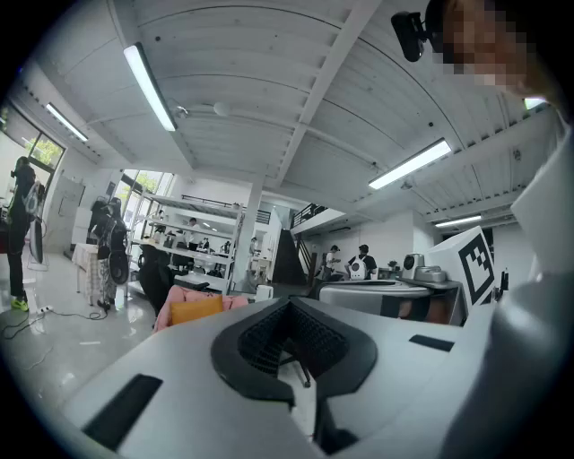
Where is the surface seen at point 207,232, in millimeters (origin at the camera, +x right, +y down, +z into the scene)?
(-1253, 44, 1980)

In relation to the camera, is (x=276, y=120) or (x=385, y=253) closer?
(x=276, y=120)

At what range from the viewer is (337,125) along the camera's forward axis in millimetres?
1375

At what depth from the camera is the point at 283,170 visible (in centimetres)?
228.3

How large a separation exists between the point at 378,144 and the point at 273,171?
1951mm

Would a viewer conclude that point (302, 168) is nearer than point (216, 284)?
No

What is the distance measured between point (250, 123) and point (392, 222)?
4053 mm

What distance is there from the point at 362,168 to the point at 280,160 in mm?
1454

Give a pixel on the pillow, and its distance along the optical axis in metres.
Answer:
(196,309), 0.775 metres

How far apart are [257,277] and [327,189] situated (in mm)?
3802

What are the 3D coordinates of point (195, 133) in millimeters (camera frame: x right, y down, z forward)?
(-1478, -1588, 1690)

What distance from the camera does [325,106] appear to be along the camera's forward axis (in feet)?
3.809

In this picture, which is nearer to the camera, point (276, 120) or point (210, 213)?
point (276, 120)

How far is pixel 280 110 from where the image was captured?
1.310 m

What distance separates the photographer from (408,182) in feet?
5.330

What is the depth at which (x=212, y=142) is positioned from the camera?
191.6 cm

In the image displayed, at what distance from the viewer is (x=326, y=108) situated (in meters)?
1.189

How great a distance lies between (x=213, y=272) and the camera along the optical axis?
99.98 inches
